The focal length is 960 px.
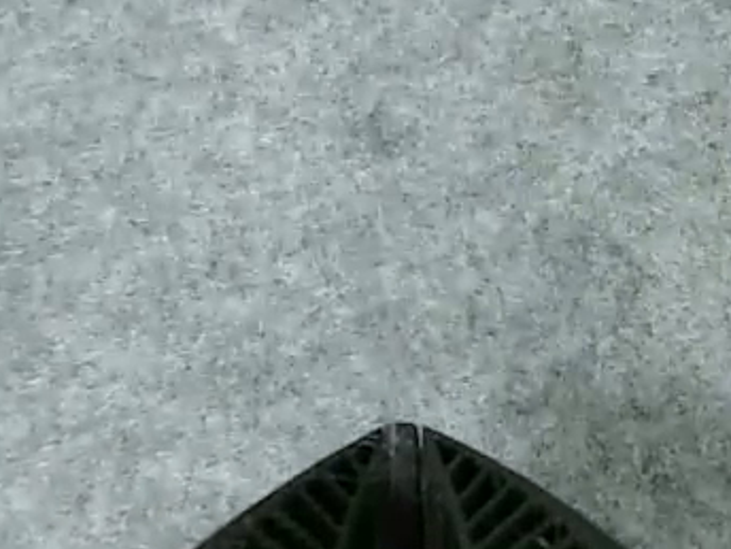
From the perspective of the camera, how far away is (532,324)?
0.525ft

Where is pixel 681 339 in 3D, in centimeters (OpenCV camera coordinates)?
(5.1, 1.1, 15.3)

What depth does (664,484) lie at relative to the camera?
0.15 metres

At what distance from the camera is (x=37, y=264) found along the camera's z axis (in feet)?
0.61

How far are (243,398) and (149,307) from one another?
0.084 feet

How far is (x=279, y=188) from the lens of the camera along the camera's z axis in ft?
0.59

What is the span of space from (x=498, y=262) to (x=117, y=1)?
9.6 cm

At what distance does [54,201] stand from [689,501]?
12.7cm

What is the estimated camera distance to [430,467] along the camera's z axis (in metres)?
0.12

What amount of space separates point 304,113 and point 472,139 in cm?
3.3

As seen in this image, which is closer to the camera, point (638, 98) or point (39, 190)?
point (638, 98)

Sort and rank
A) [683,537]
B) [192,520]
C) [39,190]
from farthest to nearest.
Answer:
[39,190]
[192,520]
[683,537]

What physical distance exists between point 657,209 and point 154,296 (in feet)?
0.30

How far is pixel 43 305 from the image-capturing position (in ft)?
0.60

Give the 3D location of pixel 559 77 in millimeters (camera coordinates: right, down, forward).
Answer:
(35, -36, 173)

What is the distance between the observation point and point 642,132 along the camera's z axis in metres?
0.17

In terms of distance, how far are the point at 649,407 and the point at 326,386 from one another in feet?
0.18

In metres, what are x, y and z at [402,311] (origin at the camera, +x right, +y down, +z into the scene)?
(0.006, 0.006, 0.166)

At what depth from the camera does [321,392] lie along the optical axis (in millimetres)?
165

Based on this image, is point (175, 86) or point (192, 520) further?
point (175, 86)

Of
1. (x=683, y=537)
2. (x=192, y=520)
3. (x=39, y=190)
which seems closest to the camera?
(x=683, y=537)

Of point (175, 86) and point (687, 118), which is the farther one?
point (175, 86)

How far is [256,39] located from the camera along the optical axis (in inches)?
7.52
